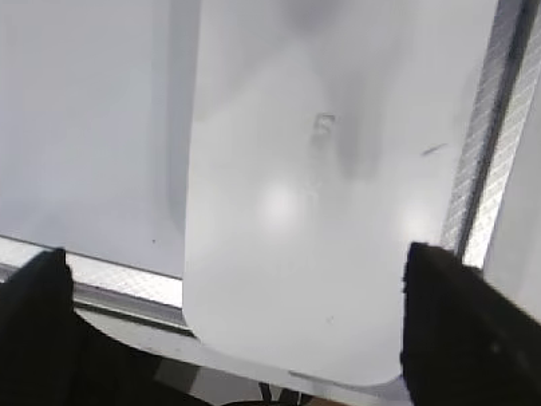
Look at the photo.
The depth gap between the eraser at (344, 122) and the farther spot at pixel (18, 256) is 0.072 m.
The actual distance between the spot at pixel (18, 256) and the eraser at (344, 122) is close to 0.129 m.
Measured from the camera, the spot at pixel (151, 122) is 0.191 m away.
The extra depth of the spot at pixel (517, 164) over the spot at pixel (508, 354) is 0.099 m.
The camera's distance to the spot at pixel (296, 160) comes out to 0.150 m.
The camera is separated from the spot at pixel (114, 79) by 0.188 m.
